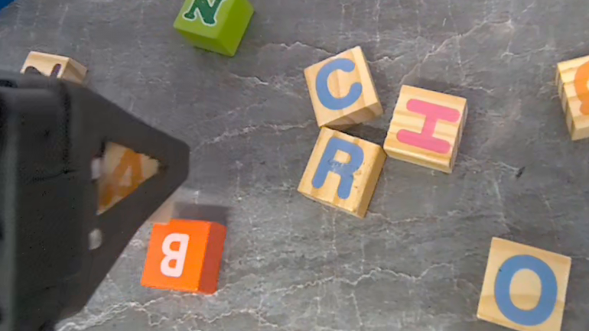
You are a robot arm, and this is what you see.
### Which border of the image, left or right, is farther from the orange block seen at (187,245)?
right

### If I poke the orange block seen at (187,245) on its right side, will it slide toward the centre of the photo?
no

